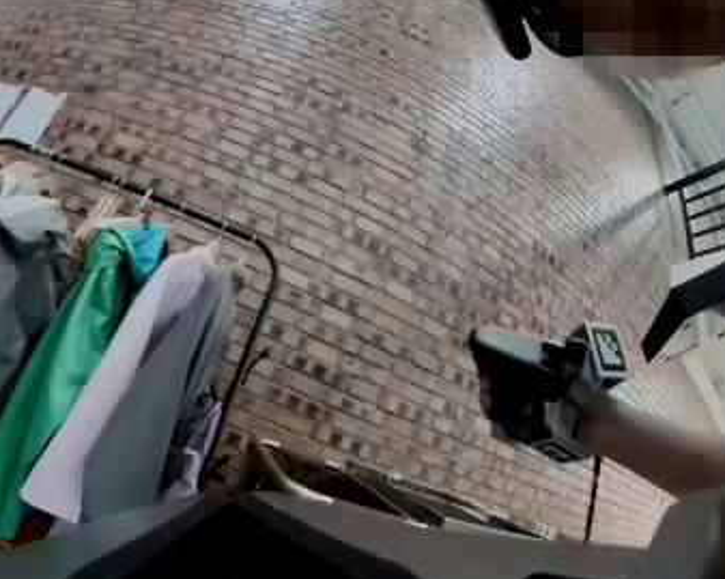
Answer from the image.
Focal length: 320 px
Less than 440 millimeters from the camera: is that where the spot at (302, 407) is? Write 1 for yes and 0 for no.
0

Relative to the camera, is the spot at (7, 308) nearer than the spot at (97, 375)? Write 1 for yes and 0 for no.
0

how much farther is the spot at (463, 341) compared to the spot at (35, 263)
759 millimeters

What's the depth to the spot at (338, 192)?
1199 millimeters

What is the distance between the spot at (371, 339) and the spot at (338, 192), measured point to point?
533 millimeters

